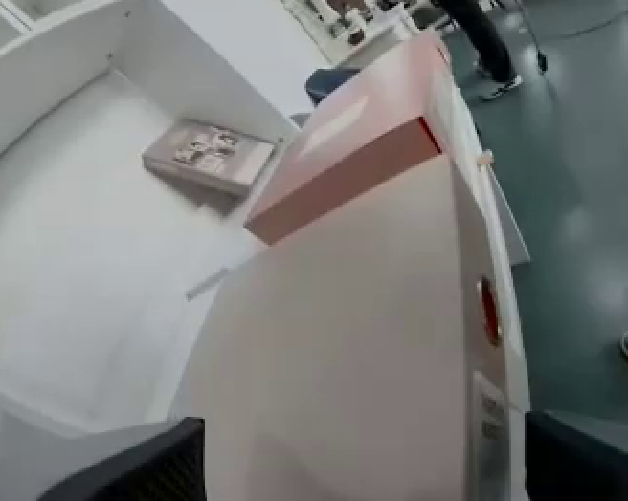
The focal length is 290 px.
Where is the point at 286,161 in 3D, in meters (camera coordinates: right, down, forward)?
(-0.036, -0.112, 0.365)

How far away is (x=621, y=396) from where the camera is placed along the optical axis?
438mm

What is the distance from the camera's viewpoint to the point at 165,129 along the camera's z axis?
0.728 metres

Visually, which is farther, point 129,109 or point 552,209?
point 552,209

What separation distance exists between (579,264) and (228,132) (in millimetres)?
1139

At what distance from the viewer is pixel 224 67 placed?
612mm

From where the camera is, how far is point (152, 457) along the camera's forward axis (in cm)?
6.6

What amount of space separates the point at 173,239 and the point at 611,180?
4.826 feet

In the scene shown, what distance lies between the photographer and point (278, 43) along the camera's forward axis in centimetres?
125.3

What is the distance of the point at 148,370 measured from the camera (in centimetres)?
51.0

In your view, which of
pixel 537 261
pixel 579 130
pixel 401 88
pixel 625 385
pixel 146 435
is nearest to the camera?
pixel 146 435

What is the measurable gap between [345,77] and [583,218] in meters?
1.247

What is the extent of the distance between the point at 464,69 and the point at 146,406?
2804 millimetres

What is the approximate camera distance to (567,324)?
0.651m

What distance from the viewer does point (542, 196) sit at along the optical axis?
3.108 ft

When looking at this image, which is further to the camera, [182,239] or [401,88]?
[182,239]

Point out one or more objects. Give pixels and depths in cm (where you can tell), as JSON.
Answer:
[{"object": "pink box", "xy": [355, 150], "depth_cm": 22.3}, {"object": "beige box", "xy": [334, 427]}]

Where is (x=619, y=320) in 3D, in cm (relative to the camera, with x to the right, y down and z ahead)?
(87.1, 18.7, 53.7)
